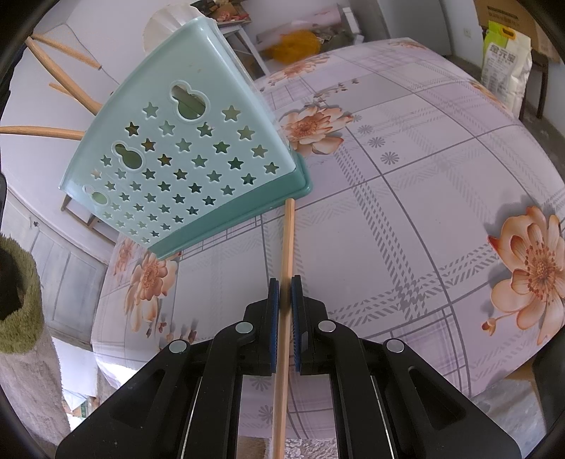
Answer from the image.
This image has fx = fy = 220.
Query: Estimate depth: the counter at (x=406, y=219). Answer in a sentence.
Result: The camera is 11.5 centimetres from the counter at (x=406, y=219).
Query: what's the real distance the chopstick at (x=287, y=247) to point (x=339, y=342)
Tell me briefly.
Result: Around 7.7 centimetres.
Query: Is the camera more than 8 centimetres away from the chopstick at (x=287, y=247)?
Result: yes
Query: Please compute the straight-line distance between the counter at (x=406, y=219) and the teal holder at (x=184, y=152). Answer in a sentence.
Result: That's roughly 14.1 centimetres.
Query: Taking point (x=462, y=181) as the reference, how far behind it is point (x=422, y=154) in depth? Tell me briefly.
Result: by 2.5 centimetres
